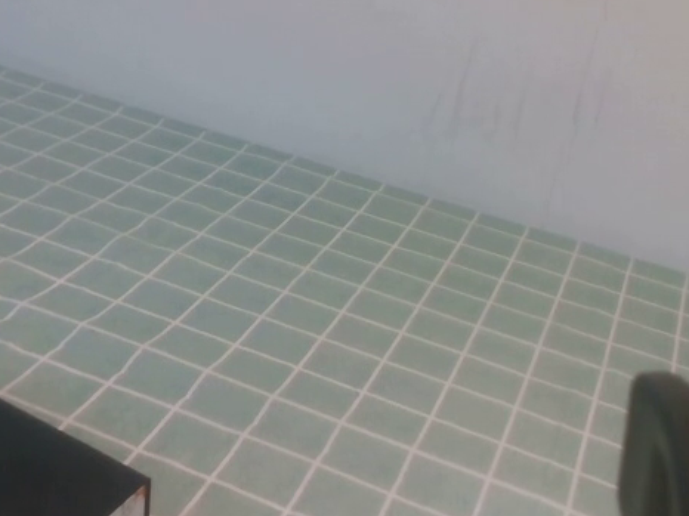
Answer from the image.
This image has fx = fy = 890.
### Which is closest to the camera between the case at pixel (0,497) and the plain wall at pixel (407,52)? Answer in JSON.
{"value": "case"}

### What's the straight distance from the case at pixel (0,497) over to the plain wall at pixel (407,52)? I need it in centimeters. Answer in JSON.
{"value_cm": 53.0}

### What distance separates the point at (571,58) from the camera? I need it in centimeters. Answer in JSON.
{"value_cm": 77.6}

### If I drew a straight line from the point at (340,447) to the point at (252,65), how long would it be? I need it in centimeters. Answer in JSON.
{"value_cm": 43.6}

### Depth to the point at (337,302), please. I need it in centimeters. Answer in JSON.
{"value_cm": 72.7}

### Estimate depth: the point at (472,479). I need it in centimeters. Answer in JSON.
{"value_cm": 57.4}

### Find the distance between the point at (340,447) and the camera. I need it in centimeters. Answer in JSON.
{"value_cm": 58.2}

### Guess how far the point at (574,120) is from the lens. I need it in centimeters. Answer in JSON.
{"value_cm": 80.3}

